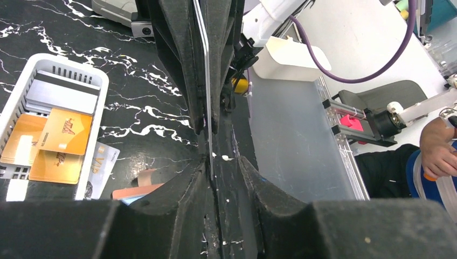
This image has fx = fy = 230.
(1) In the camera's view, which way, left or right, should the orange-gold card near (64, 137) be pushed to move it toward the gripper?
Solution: Right.
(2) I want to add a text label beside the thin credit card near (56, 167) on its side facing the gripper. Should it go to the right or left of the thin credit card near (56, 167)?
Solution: Right.
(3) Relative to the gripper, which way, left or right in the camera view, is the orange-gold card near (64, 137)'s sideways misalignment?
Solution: Left.
